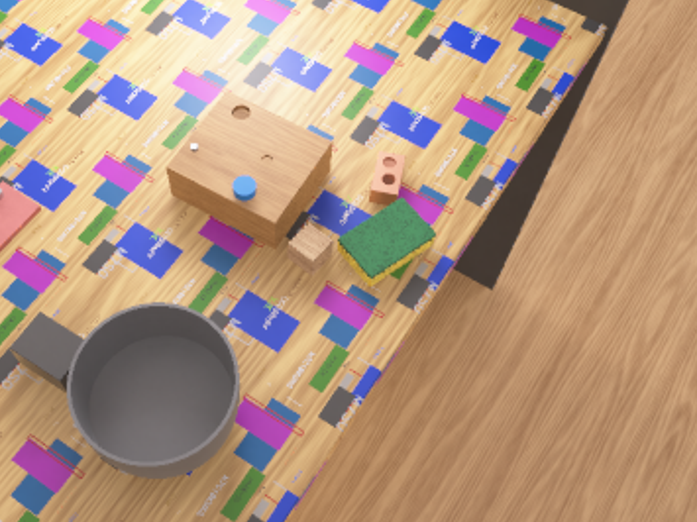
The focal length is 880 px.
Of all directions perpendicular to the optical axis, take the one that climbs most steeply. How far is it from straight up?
62 deg
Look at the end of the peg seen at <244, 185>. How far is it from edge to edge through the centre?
1.1 inches
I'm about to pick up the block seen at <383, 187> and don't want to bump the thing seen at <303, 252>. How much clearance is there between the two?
3.7 inches
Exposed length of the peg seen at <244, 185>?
0.5 inches
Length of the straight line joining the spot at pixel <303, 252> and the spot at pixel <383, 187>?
5.7 inches
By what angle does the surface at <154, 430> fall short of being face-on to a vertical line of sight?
0 deg
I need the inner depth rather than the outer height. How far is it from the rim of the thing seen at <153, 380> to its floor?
2.9 inches
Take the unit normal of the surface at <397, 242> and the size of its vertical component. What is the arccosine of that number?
1 deg
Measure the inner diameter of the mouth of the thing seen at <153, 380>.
7.0 inches
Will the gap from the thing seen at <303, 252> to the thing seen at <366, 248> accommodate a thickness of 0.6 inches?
no
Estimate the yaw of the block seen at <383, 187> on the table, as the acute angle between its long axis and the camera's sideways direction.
79 deg
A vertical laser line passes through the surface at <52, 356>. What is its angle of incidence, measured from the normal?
0 deg
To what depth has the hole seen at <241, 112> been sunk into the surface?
0.3 inches
